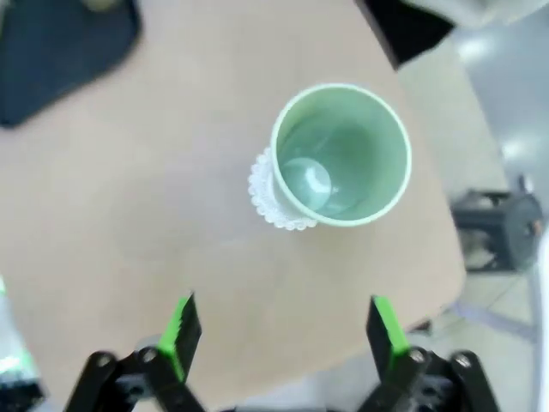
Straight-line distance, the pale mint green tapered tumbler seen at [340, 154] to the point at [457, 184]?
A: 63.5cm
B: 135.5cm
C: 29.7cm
B
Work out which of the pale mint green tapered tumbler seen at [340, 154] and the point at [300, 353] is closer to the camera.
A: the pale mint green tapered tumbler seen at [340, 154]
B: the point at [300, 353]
A
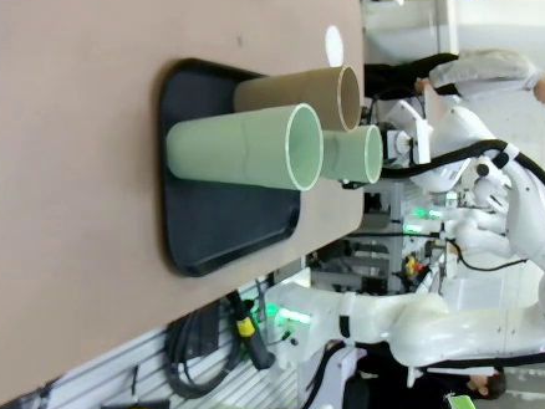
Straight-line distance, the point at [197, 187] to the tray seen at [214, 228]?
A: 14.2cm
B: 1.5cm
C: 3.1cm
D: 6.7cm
D
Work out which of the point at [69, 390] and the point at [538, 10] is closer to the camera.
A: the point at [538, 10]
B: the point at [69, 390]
B
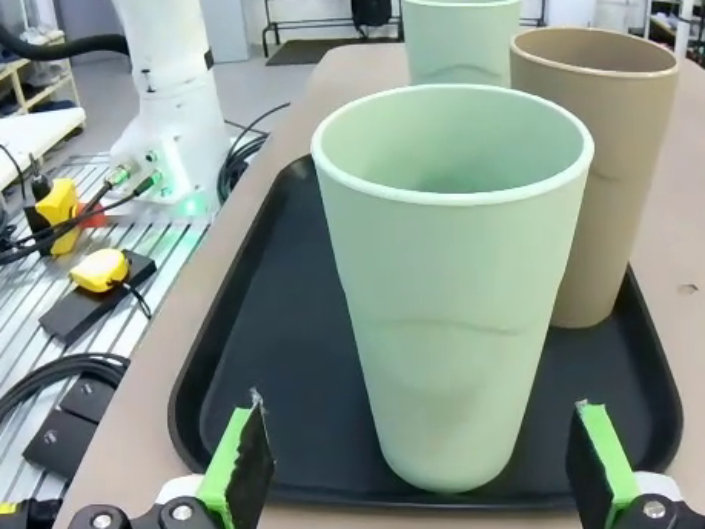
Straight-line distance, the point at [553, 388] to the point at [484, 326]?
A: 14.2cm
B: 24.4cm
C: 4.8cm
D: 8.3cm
A
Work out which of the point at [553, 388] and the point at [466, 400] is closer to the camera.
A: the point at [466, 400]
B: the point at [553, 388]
A
